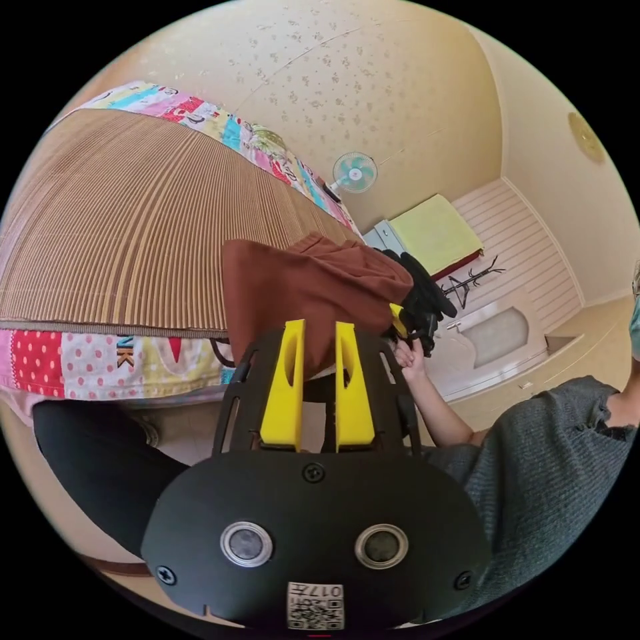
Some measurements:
* **pixel <461, 241> observed depth (metres):** 1.7
* **pixel <349, 421>–pixel <449, 389> distance (metres):** 2.6
* **pixel <461, 241> distance from pixel <463, 274> (metres):** 0.4
* **nearer of pixel <349, 421> and pixel <463, 274>:** pixel <349, 421>
* **3D dist pixel <409, 201> to pixel <439, 197> (metres):** 0.4
* **pixel <409, 201> distance from viewpoint (metres):** 1.9
